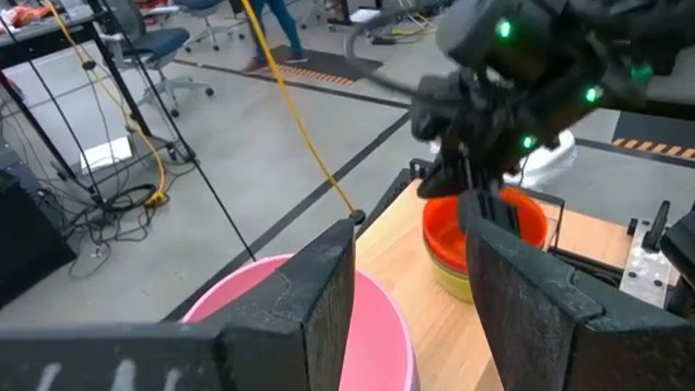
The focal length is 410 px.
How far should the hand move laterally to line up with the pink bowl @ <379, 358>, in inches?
0.5 in left.
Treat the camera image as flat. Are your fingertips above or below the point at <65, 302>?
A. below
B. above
B
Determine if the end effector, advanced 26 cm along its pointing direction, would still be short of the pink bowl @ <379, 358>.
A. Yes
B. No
B
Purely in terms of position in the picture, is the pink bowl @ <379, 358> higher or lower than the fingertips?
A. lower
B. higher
A
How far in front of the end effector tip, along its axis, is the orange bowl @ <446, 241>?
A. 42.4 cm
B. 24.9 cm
B
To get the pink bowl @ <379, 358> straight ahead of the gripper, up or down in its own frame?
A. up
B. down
B
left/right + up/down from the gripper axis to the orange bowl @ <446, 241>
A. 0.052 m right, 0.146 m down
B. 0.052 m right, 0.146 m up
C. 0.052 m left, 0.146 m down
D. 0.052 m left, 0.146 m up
A
